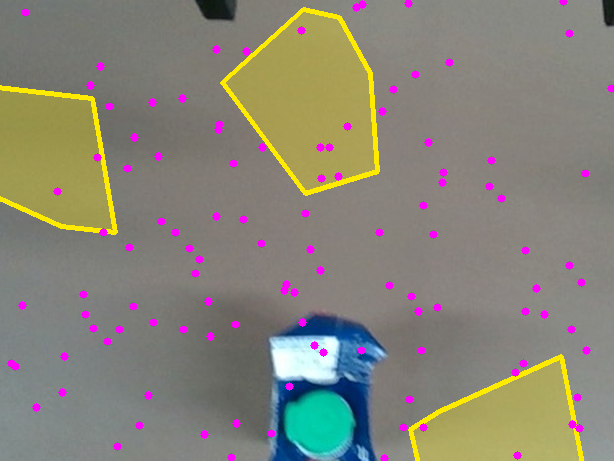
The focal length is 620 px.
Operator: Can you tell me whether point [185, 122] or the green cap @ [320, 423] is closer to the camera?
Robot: the green cap @ [320, 423]
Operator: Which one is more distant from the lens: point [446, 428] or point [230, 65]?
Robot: point [230, 65]
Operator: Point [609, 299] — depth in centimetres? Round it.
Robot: 54 centimeters
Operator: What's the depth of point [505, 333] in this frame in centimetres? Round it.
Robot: 53 centimeters
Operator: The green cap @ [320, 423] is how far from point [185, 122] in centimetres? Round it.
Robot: 34 centimeters
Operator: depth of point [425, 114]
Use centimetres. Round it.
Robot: 59 centimeters
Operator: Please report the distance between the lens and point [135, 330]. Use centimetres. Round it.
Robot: 53 centimeters
